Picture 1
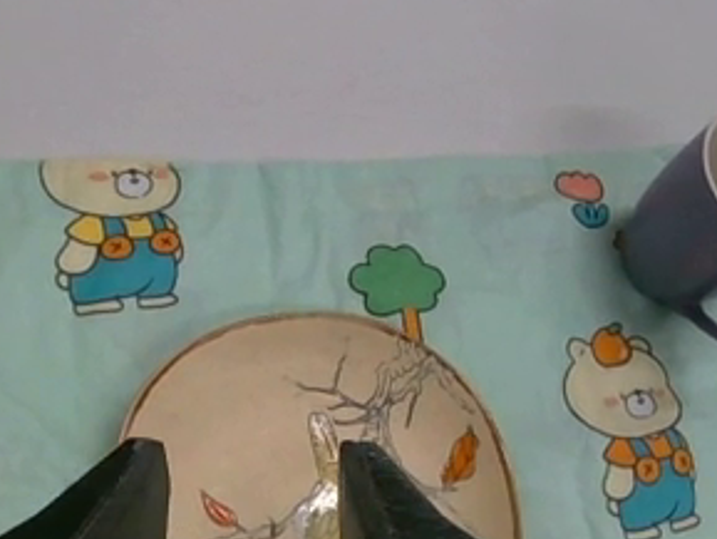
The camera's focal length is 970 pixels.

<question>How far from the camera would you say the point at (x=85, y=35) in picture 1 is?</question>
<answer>54.1 cm</answer>
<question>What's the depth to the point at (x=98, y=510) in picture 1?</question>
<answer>10.7 cm</answer>
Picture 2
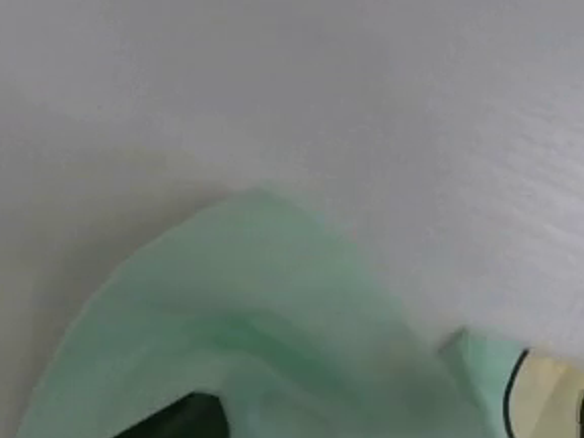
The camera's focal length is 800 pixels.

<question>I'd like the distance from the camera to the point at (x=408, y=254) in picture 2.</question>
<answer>19.5 cm</answer>
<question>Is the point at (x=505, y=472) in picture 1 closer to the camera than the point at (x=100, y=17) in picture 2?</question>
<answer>no</answer>
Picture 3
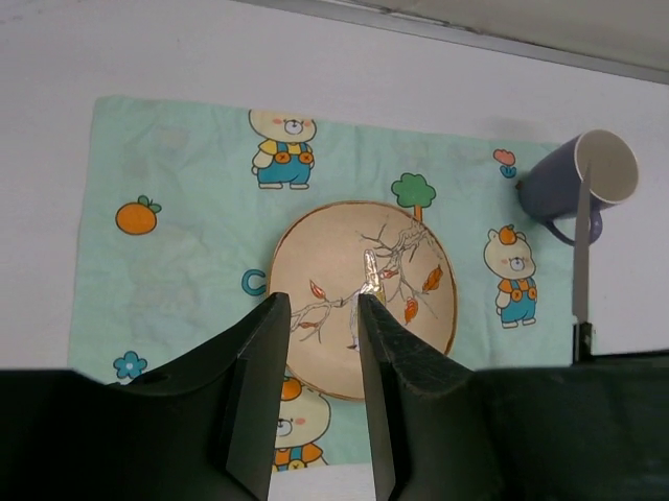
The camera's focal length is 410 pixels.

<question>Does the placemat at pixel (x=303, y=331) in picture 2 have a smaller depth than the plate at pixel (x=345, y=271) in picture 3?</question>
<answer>yes</answer>
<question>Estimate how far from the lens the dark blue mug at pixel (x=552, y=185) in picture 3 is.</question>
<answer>43.6 cm</answer>
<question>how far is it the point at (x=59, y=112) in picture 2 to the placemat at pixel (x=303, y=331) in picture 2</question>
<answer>7.7 cm</answer>
